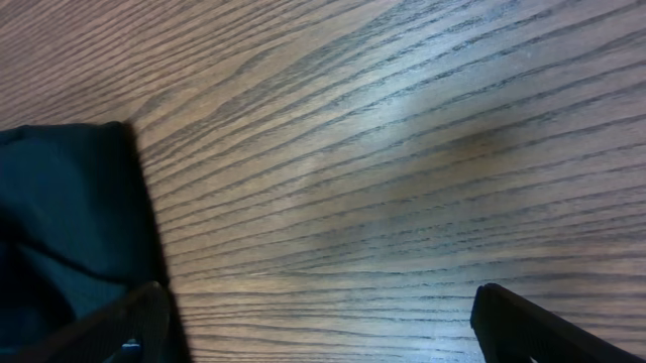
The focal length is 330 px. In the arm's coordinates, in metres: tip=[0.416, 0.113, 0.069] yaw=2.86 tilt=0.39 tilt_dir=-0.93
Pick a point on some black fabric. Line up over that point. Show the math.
Black fabric: at (79, 245)
Where the gripper would land: (367, 220)
Gap right in the image ~ -0.168 m
Gap up in the image ~ -0.026 m
Image right, in the arm's axes = (cos(yaw), sin(yaw)) = (cos(2.86), sin(2.86)) = (-0.961, 0.278)
Image up, in the arm's axes = (-sin(yaw), cos(yaw)) = (-0.278, -0.961)
Move = gap right * image right + gap up * image up = -0.168 * (-0.961, 0.278) + (-0.026) * (-0.278, -0.961) = (0.169, -0.022) m
Goal = tip + move = (0.416, 0.113) + (0.169, -0.022) = (0.585, 0.091) m
Distance to move = sqrt(0.169**2 + (-0.022)**2) = 0.170 m
Already lined up (within 0.02 m)? 0.170 >= 0.02, so no
